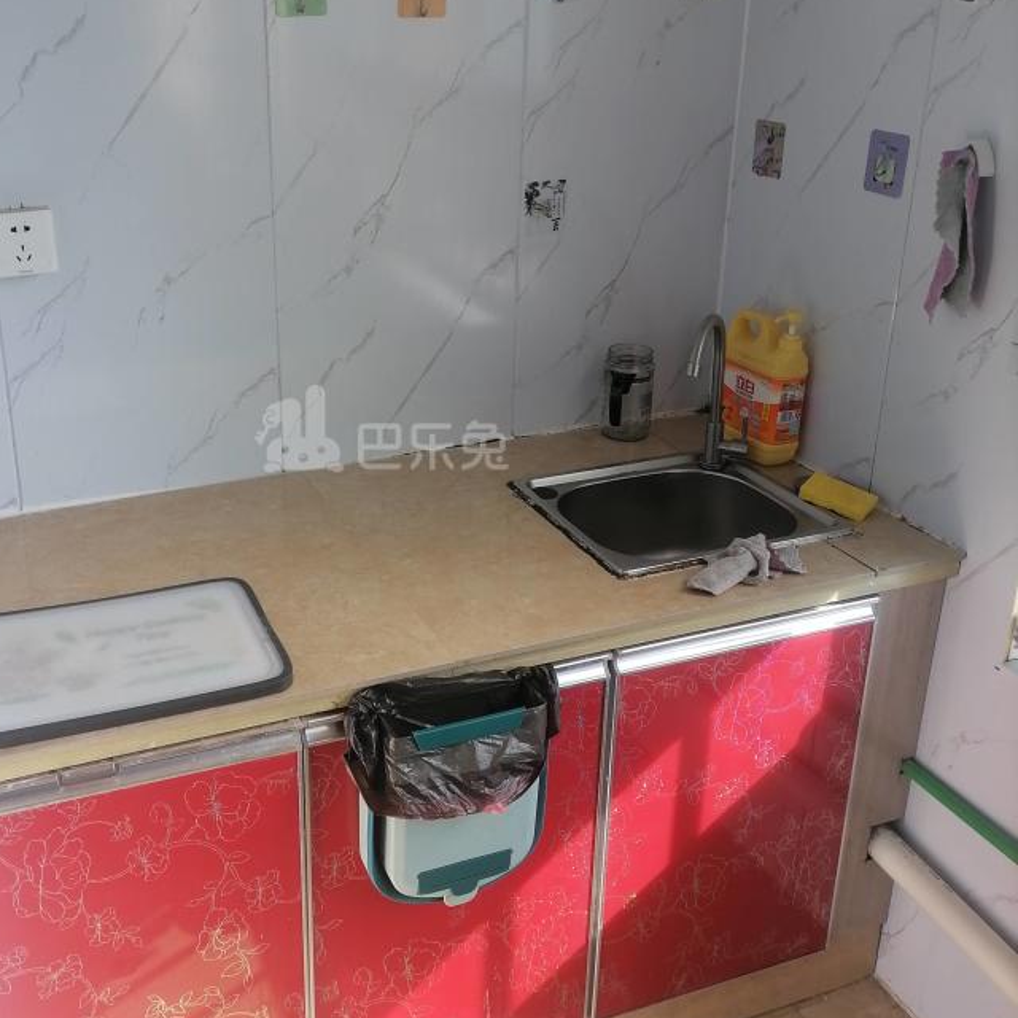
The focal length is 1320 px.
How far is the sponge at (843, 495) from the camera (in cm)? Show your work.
Endpoints: (801, 482), (874, 512)
Actual span: about 11.4 cm
Span in the image = sqrt((874 - 801)^2 + (512 - 482)^2) = 79 px
Depth = focal length * actual span / span in the image = 1320 * 11.4 / 79 = 190.5 cm
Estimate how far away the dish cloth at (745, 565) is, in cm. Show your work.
Endpoints: (686, 579), (798, 549)
Actual span: about 15.1 cm
Span in the image = sqrt((798 - 686)^2 + (579 - 549)^2) = 116 px
Depth = focal length * actual span / span in the image = 1320 * 15.1 / 116 = 171.8 cm
